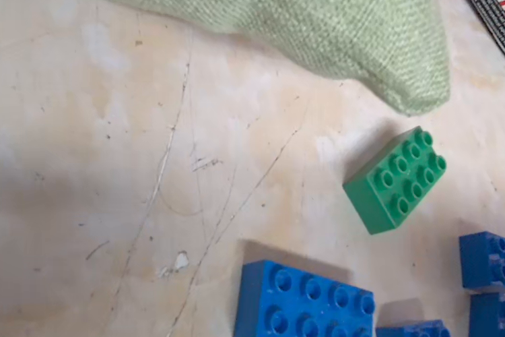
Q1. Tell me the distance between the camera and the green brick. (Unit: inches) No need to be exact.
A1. 10 inches.

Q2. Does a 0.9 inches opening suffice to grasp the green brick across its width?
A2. No.

